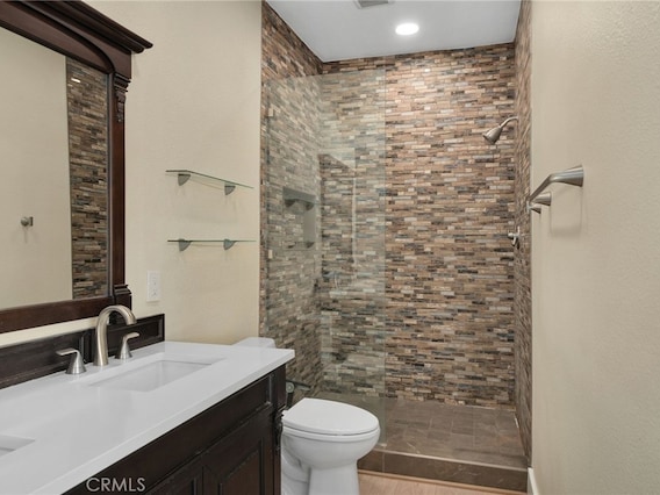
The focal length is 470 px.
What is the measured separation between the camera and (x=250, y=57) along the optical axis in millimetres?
2723

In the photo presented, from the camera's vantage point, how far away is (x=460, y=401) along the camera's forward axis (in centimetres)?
357

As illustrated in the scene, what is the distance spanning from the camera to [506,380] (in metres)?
3.49

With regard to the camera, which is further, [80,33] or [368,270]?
[368,270]

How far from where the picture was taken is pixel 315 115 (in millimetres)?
2930

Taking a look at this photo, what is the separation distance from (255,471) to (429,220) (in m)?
2.57

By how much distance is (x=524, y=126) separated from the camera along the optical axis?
271cm

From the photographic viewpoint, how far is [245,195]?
2682 mm

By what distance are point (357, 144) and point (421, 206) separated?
101cm

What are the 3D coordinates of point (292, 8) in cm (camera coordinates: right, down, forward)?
(-23, -146, 290)

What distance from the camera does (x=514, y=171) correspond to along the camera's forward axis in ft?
11.3

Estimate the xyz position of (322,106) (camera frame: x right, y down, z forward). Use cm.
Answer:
(-5, -87, 291)

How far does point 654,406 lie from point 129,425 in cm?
95

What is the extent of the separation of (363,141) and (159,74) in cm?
128

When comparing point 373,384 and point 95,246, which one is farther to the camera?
point 373,384

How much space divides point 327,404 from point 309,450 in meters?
0.29

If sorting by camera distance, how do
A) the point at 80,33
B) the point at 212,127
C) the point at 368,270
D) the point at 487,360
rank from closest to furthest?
the point at 80,33 < the point at 212,127 < the point at 368,270 < the point at 487,360

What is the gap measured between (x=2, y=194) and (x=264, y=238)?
1655 millimetres

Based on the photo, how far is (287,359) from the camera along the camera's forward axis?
1619mm

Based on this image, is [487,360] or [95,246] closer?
[95,246]

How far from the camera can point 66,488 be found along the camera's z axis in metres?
0.76

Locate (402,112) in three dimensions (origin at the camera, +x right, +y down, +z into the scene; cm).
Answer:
(57, -105, 368)

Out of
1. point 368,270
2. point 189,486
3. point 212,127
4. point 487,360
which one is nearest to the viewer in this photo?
point 189,486
